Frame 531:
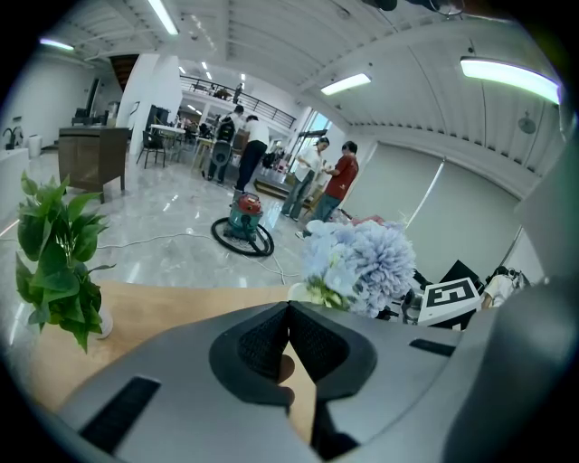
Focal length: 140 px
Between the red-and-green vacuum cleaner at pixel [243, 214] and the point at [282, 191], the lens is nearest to the red-and-green vacuum cleaner at pixel [243, 214].
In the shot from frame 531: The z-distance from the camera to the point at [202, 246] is 1.1 m.
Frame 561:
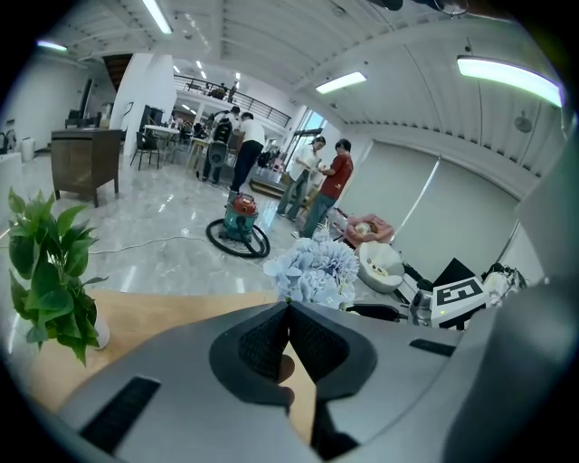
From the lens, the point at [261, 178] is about 3.8 m away.
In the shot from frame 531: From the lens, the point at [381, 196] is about 2.6 m away.
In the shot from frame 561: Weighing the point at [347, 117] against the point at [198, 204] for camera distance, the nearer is the point at [198, 204].
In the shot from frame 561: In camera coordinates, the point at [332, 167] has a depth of 1.6 m.
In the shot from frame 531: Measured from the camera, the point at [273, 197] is 3.3 m away.
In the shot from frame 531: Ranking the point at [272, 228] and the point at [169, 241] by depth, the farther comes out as the point at [272, 228].
